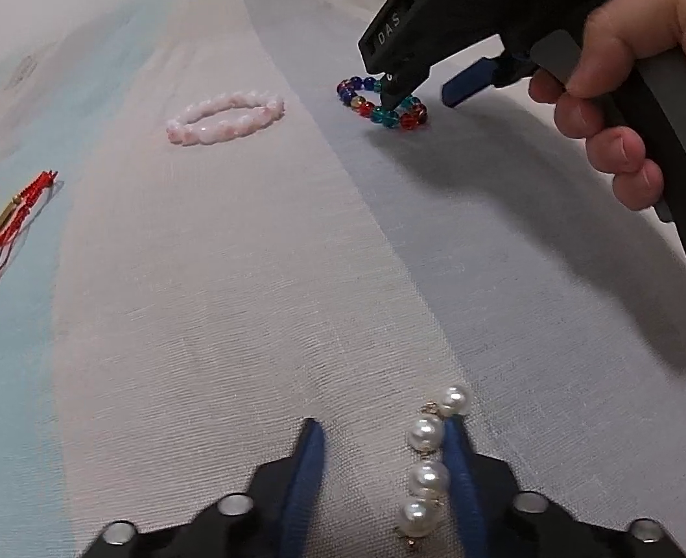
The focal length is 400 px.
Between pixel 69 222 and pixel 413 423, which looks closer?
pixel 413 423

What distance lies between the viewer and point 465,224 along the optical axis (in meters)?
0.169

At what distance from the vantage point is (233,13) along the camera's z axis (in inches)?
22.39

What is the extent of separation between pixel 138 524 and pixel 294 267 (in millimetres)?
108

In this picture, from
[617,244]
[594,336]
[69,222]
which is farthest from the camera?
[69,222]

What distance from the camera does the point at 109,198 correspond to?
0.196 metres

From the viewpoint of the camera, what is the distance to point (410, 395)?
11.9cm

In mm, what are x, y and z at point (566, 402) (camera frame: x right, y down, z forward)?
(74, 40, 113)

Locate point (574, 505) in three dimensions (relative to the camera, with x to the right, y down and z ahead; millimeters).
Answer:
(69, 66, 91)

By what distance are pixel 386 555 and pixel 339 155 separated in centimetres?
18.3

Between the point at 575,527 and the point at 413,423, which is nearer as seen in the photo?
the point at 575,527

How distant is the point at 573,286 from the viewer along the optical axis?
146mm

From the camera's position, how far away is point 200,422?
11.6cm

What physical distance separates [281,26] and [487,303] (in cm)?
50.0

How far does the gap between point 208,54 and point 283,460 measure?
45.8cm

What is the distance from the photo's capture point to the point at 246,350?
132mm

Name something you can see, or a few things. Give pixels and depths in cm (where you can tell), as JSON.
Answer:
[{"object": "striped bedsheet", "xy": [228, 313], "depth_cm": 14.2}, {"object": "pearl strand", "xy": [429, 469]}]

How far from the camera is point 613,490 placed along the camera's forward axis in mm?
92
